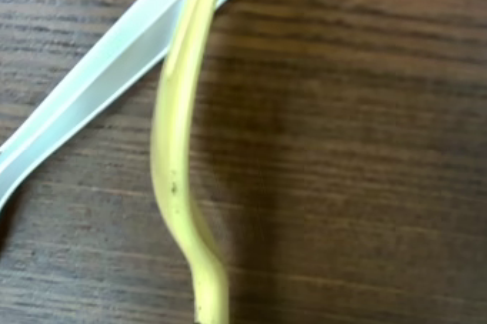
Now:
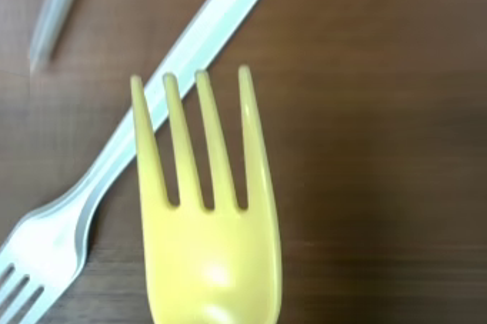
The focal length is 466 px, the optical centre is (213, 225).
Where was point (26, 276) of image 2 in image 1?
out of view
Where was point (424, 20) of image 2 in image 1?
out of view
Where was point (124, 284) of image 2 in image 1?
[38, 302]
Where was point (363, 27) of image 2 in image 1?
out of view
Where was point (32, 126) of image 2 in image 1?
out of view
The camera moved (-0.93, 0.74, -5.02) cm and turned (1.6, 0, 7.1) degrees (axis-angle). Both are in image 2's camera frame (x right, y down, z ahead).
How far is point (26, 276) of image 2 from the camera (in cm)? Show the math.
Match in image 1: out of view, so can't triangulate
Estimated depth ≈ 16.9 cm
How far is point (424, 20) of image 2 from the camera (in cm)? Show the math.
Match in image 1: out of view, so can't triangulate
Estimated depth ≈ 13.4 cm
